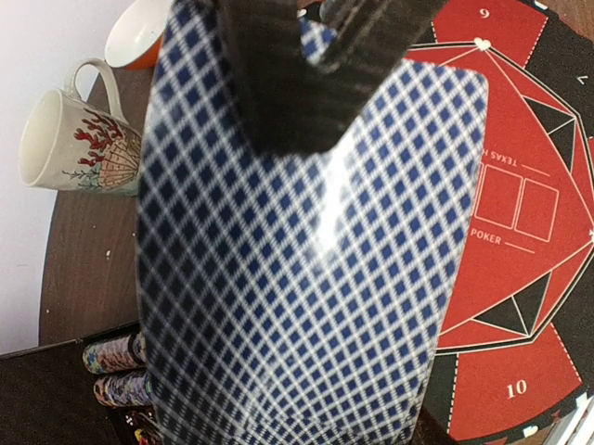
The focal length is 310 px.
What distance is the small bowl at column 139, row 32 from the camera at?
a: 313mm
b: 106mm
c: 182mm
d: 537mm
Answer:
a
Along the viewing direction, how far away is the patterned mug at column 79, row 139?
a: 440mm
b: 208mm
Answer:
b
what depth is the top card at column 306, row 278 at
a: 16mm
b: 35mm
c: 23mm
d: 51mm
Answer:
d
